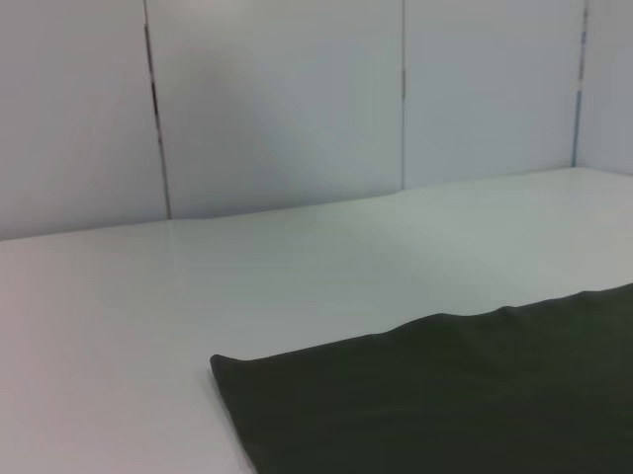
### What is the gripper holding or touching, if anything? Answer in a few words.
Nothing that can be seen

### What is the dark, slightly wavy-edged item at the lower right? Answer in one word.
Cloth

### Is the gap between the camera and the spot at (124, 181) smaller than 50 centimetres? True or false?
false

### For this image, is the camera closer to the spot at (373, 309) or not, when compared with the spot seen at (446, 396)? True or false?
false

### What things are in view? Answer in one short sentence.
A dark green cloth lies on a white surface, with pale panels behind it.

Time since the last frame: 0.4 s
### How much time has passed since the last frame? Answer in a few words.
0.4 s

